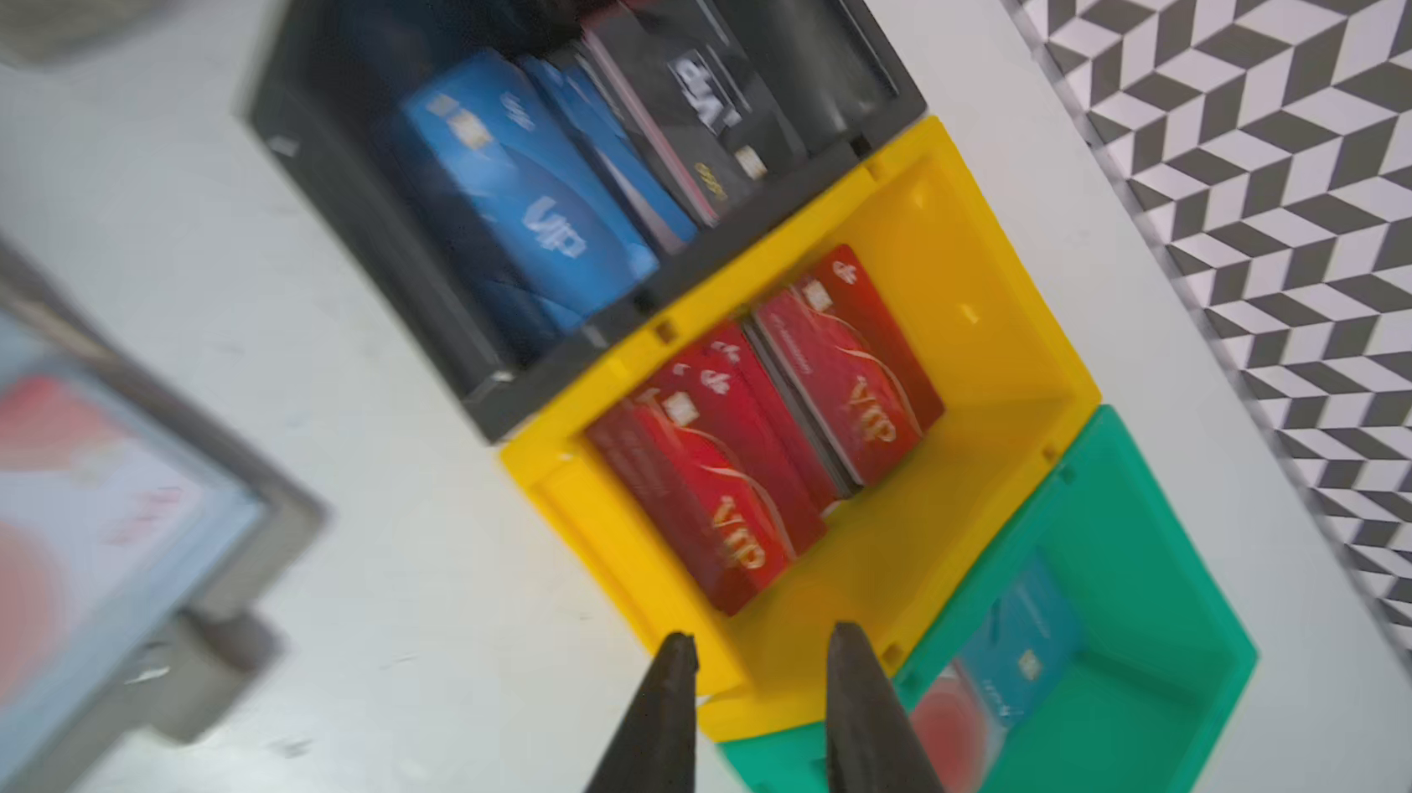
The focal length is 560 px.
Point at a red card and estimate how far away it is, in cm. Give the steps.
Pixel: (830, 328)
Endpoints: (798, 278), (908, 452)
Size in the image = sqrt((908 - 798)^2 + (452 - 278)^2) = 206 px
Real size ≈ 8.4 cm
Distance from the camera = focal length * real size / size in the image = 560 * 8.4 / 206 = 22.8 cm
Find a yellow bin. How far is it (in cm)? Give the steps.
Pixel: (880, 576)
Endpoints: (620, 609), (1040, 297)
Size in the image = sqrt((1040 - 620)^2 + (609 - 297)^2) = 523 px
Real size ≈ 17.5 cm
Distance from the camera = focal length * real size / size in the image = 560 * 17.5 / 523 = 18.7 cm
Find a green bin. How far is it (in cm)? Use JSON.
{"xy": [1103, 760], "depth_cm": 22.2}
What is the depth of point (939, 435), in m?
0.239
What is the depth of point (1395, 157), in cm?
27.2
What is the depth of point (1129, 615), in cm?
24.5
